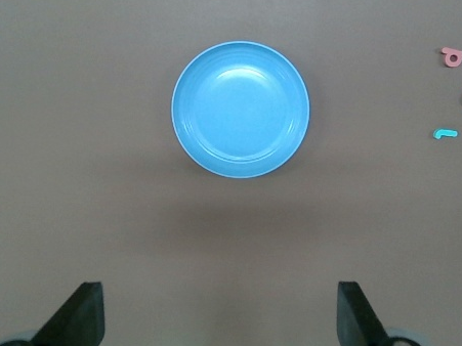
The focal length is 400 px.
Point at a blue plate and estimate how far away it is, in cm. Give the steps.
Position in the image: (240, 104)
Edge pixels: (171, 109), (308, 109)
Apparent size = 308 - 171 = 137 px
True size ≈ 19.7 cm
Depth = focal length × true size / apparent size = 400 × 19.7 / 137 = 57.5 cm
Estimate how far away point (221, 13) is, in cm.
56.9
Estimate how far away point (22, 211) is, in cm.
62.6
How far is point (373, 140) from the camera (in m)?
0.601
